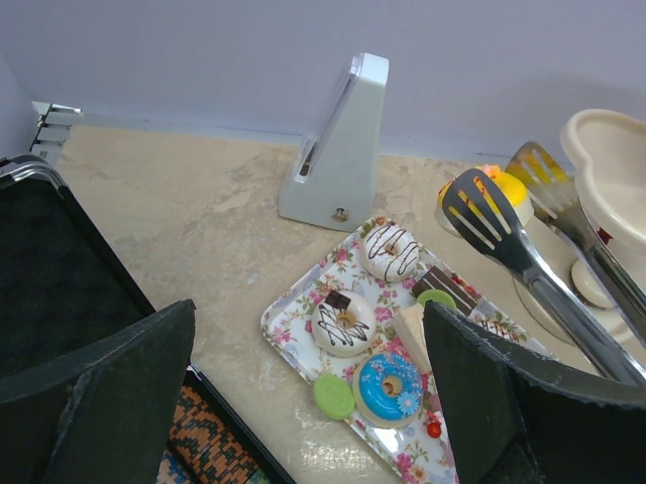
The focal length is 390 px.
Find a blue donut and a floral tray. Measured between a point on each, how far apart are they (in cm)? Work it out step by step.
Blue donut: pixel (389, 407), depth ≈ 35.8 cm
Floral tray: pixel (420, 458), depth ≈ 37.2 cm
Offset across the image ≈ 6.4 cm
Depth offset = 37.2 - 35.8 = 1.4 cm
Straight-line distance = √(offset across the image² + depth offset²) = √(6.4² + 1.4²) = 6.6 cm
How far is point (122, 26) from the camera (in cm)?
44.4
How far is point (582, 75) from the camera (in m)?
0.506
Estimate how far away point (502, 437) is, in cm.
8.5
